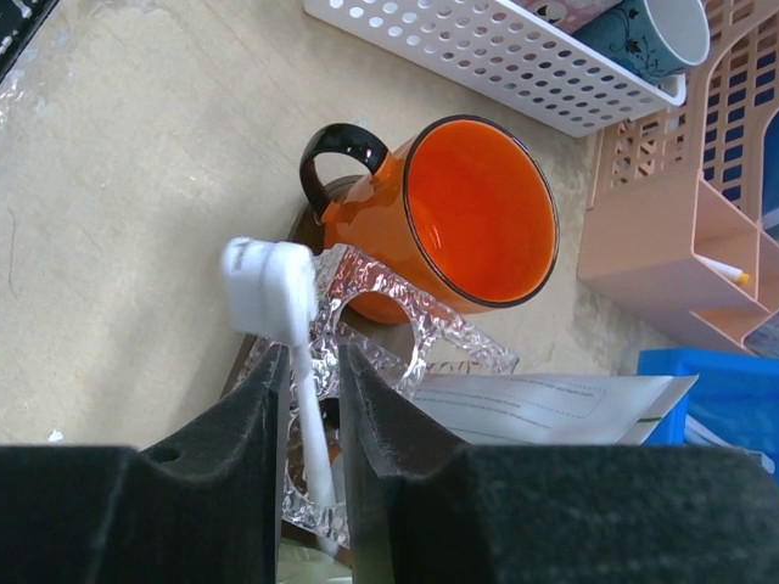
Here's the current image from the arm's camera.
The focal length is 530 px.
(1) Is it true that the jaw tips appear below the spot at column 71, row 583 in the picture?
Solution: no
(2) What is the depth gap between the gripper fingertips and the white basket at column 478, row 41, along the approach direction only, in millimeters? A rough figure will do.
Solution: 264
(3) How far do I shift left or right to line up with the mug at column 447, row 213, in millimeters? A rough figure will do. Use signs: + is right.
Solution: 74
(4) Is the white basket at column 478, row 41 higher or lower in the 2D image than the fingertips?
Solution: higher
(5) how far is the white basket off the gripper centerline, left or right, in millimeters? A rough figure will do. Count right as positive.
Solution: 106
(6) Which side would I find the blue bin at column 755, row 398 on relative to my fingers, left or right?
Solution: right
